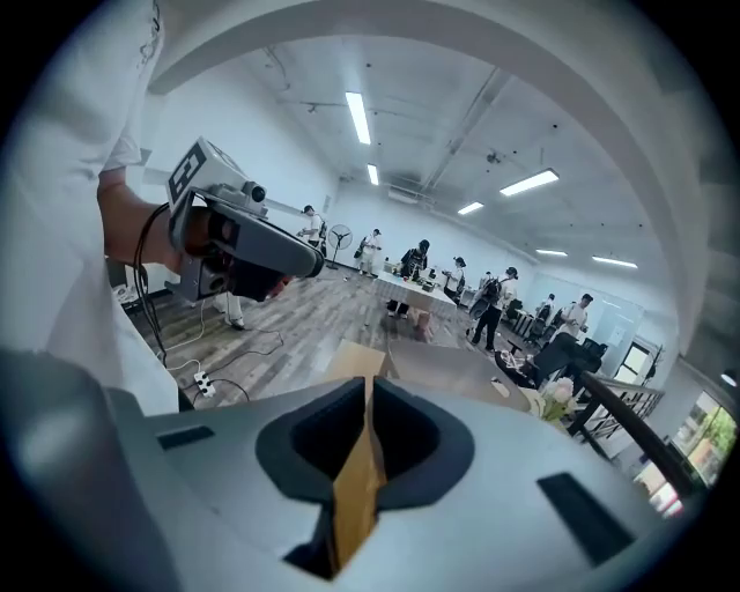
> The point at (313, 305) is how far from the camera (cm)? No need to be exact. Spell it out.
two hundred sixty-nine centimetres
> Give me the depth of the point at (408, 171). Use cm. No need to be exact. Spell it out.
three hundred ninety-four centimetres
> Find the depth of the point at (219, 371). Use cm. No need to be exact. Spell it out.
one hundred seven centimetres
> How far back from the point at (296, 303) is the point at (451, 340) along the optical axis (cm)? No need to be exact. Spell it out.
thirty-nine centimetres
